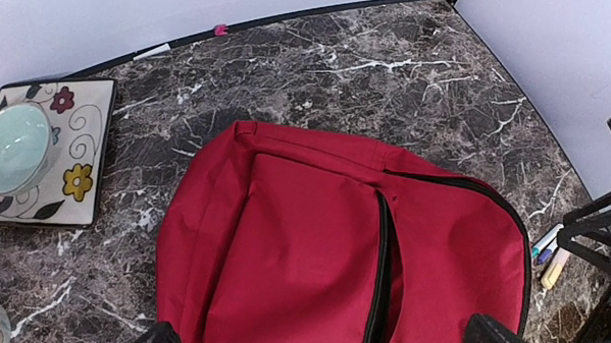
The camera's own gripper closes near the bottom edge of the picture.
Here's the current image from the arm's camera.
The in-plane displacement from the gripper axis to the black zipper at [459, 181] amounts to 0.171 metres to the right and 0.106 metres down.
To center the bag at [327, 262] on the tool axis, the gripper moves 0.007 metres to the right and 0.142 metres down.
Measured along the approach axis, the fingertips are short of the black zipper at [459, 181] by 0.298 metres.
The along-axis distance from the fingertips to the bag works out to 0.200 metres.
